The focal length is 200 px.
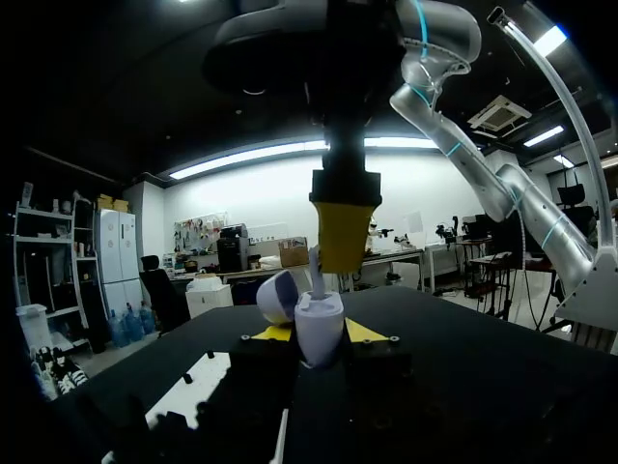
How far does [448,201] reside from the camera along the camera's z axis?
3.202 m

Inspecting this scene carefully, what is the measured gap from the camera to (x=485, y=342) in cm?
19.5

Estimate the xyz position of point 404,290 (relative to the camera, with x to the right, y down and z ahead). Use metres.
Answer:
(0.250, 0.145, 0.584)

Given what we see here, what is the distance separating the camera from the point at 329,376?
0.222 meters

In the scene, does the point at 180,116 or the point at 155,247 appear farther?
the point at 155,247

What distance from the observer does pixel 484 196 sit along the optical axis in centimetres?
44.7

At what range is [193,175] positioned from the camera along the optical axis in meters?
3.150

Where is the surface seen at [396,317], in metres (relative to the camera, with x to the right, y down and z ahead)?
(0.153, 0.155, 0.389)

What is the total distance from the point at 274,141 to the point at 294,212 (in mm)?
1146

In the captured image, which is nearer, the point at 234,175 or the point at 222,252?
the point at 222,252

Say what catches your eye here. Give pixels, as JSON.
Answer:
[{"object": "white earbud", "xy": [316, 276]}]

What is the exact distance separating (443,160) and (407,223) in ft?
5.876

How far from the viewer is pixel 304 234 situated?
3.101 metres

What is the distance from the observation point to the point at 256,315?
1.713ft

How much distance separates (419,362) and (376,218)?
3084mm

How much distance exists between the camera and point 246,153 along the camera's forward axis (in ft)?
8.703

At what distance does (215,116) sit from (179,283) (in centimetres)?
282.2

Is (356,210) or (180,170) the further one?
(180,170)
